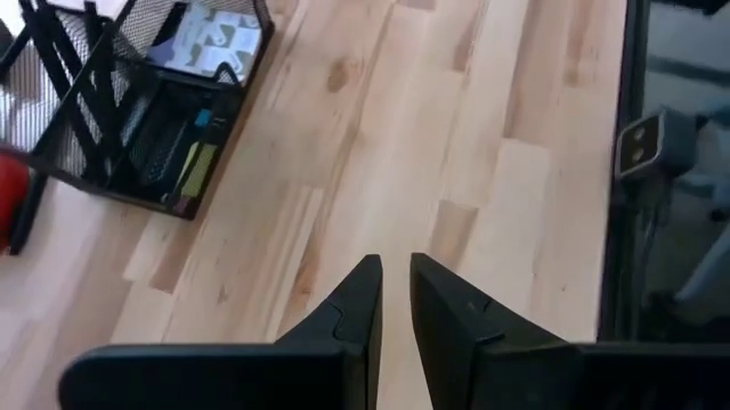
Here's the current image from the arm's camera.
What's the depth of pixel (45, 203) in this frame? Measure in centimetres.
Estimated at 30.9 cm.
which one closer to camera, pixel (350, 55) or pixel (97, 141)?
Pixel (97, 141), it seems.
If you measured from the camera, would pixel (412, 73) or pixel (665, 179) be closer?
The nearer one is pixel (665, 179).
Work out how far pixel (412, 73) is from pixel (659, 133). Measure in centimetres.
Around 20.0 cm.
Looking at this photo, what's the depth of pixel (659, 133)? Measure in centimetres.
The camera is 26.3 cm from pixel (659, 133).
Let me know the depth of pixel (55, 339). Measure in centimetres.
About 27.6 cm from the camera.
Between pixel (350, 55) and pixel (665, 179), what's the distance? Measure in centimetres.
It comes to 27.6 cm.
Measure how far pixel (55, 339) and pixel (45, 203) are from each other. Measure in centimetres.
Straight line: 11.5 cm.
